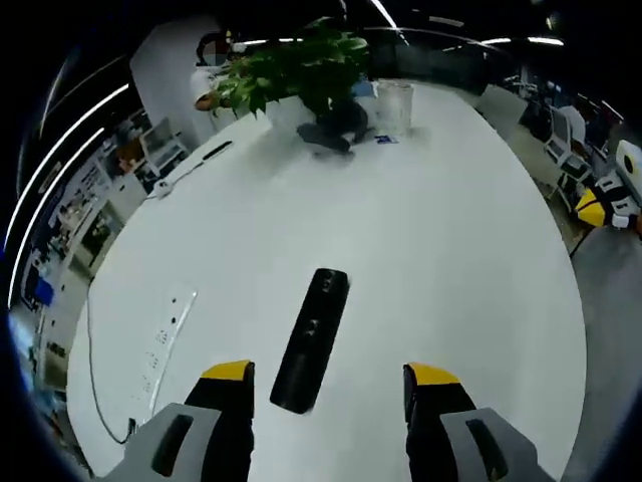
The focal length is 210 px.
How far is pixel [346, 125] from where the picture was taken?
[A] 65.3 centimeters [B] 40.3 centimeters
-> [B] 40.3 centimeters
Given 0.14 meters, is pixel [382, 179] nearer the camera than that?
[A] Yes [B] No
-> [B] No
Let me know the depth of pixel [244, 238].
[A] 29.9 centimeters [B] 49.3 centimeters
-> [A] 29.9 centimeters
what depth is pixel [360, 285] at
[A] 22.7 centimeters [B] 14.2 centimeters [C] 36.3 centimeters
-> [A] 22.7 centimeters
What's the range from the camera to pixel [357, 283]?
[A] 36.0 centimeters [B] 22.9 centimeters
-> [B] 22.9 centimeters
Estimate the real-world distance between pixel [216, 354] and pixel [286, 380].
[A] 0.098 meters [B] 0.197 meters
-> [A] 0.098 meters
